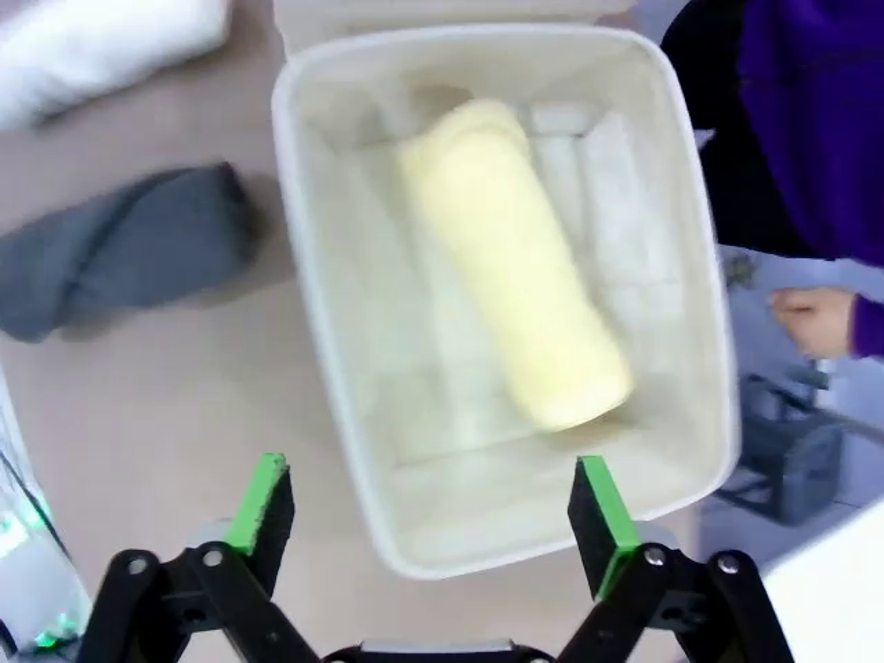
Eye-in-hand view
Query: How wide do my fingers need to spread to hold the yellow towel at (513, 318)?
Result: 7.0cm
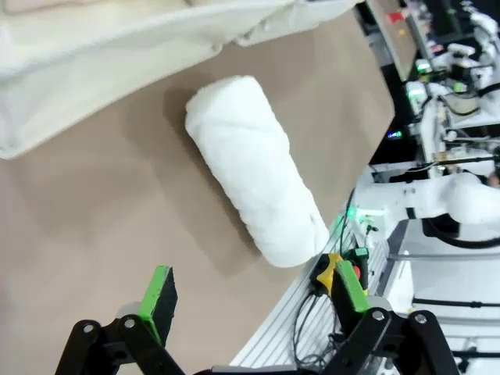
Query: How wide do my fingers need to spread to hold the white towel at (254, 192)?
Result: 7.6cm
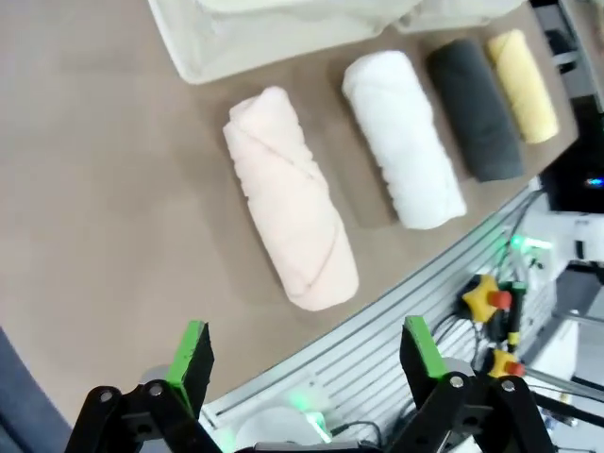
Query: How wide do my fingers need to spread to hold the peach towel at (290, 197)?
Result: 8.0cm
